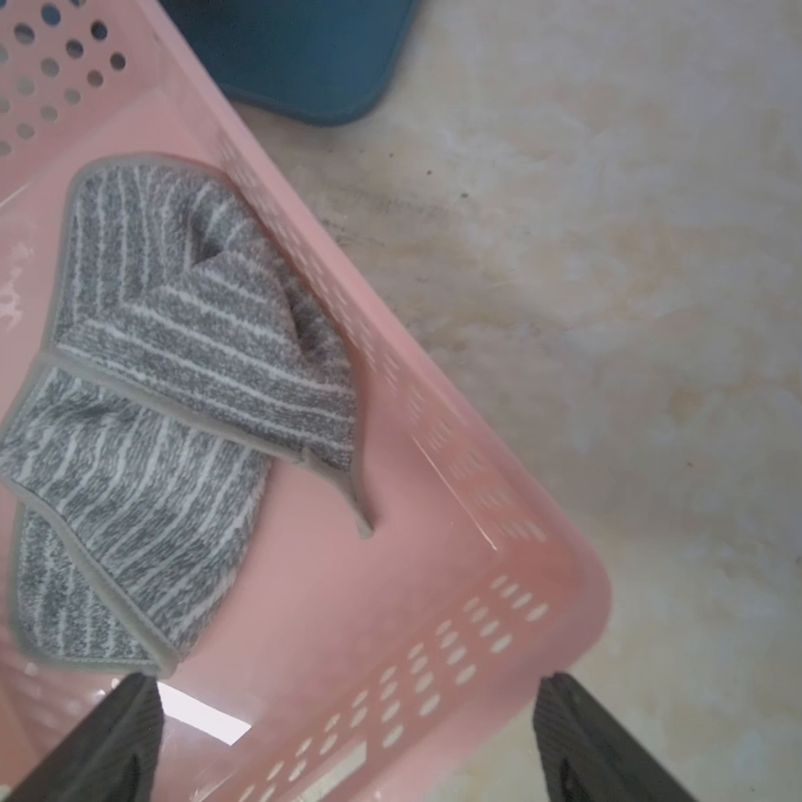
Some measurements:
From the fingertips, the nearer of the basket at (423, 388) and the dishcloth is the basket.
